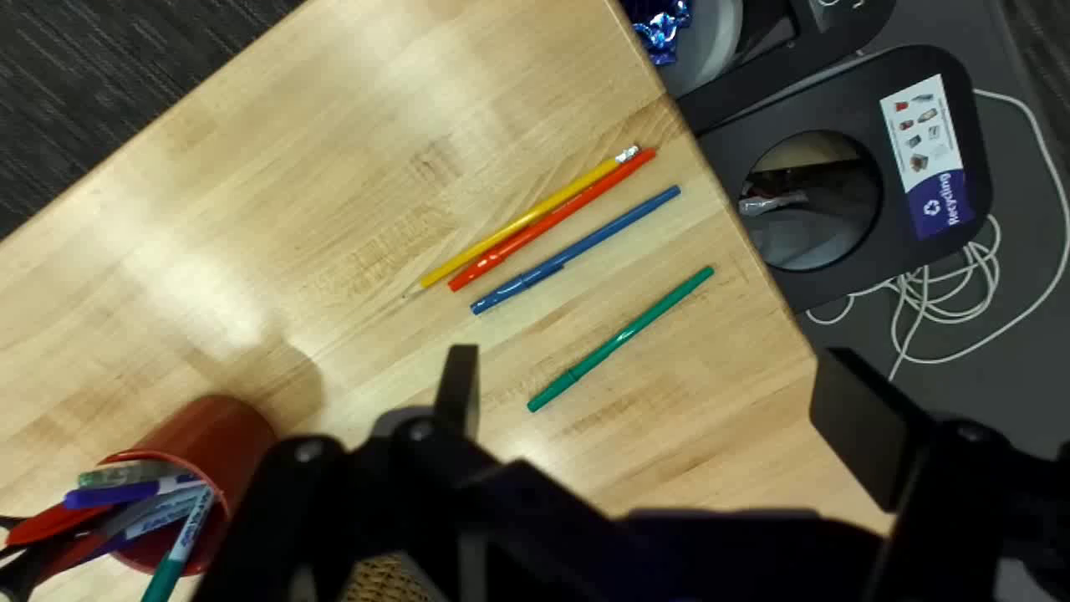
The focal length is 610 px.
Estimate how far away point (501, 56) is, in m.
0.36
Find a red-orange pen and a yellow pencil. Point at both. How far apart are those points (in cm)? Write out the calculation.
Red-orange pen: at (496, 256), depth ≈ 39.0 cm
Yellow pencil: at (607, 165), depth ≈ 37.2 cm
Offset in the image plane ≈ 8.7 cm
Depth offset = 39.0 − 37.2 = 1.8 cm
Total distance = √(offset in the image plane² + depth offset²) = √(8.7² + 1.8²) = 8.9 cm
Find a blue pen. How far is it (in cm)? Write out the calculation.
Location: (537, 274)
Opposite edges: (472, 311), (680, 190)
Span in the image = √((680 − 472)² + (311 − 190)²) = 241 px
True span ≈ 15.2 cm
Depth = focal length × true span / span in the image = 610 × 15.2 / 241 = 38.5 cm
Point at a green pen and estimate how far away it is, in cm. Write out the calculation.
Location: (681, 291)
Opposite edges: (528, 409), (712, 269)
Span in the image = √((712 − 528)² + (409 − 269)²) = 231 px
True span ≈ 15.4 cm
Depth = focal length × true span / span in the image = 610 × 15.4 / 231 = 40.7 cm
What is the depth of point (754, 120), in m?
0.84
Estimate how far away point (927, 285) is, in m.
1.50
